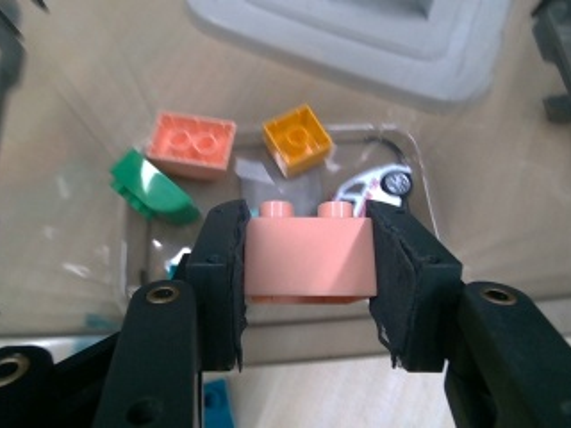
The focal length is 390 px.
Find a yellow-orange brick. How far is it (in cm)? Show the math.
Location: (298, 139)
Edge pixels: (285, 115), (310, 166)
Size in pixels = √((310 − 285)² + (166 − 115)²) = 57 px
Real size ≈ 3.5 cm
Depth = focal length × real size / size in pixels = 390 × 3.5 / 57 = 23.9 cm
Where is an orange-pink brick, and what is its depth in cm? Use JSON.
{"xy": [191, 143], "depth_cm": 23.1}
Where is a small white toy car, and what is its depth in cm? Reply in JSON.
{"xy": [377, 182], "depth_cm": 21.0}
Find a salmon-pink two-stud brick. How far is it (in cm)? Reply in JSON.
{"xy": [306, 257], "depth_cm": 10.1}
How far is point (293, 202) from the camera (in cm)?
24.6
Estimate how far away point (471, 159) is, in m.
0.264
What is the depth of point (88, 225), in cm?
24.2
